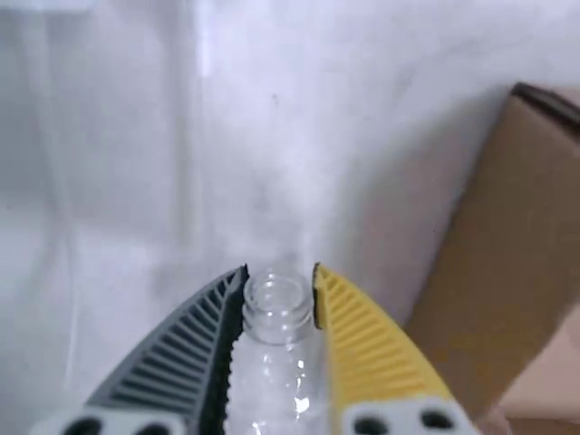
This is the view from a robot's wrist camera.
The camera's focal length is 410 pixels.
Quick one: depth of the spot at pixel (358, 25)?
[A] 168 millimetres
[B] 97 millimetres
B
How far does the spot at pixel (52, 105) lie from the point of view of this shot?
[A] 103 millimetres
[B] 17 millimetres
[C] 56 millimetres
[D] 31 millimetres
A
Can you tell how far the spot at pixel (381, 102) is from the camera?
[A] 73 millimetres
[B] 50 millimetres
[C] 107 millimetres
C
